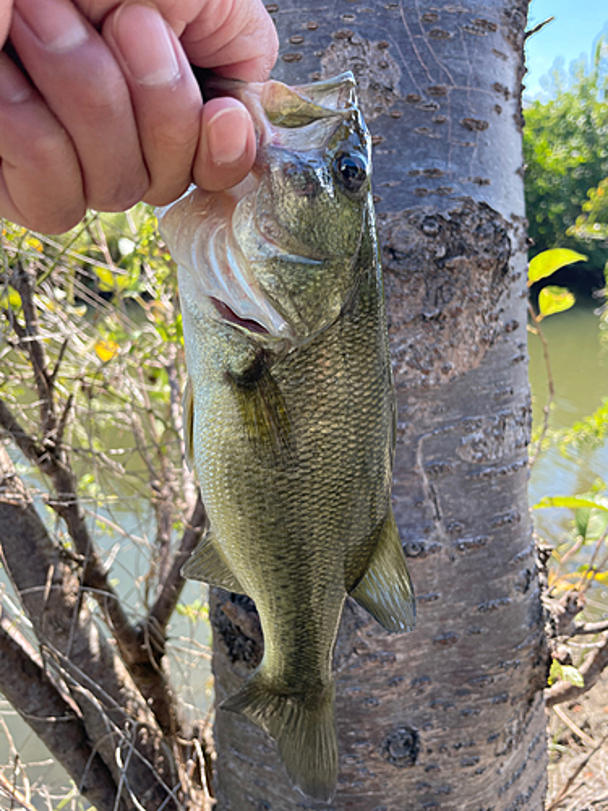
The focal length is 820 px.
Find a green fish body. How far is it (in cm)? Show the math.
Pixel: (295, 406)
Edges: (281, 85), (310, 795)
Span in the image = √((310 - 281)² + (795 - 85)²) = 711 px
Physical span ≈ 23.5 cm
Depth = focal length × physical span / span in the image = 820 × 23.5 / 711 = 27.1 cm
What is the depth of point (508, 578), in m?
0.36
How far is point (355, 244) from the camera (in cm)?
26.2
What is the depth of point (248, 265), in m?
0.26
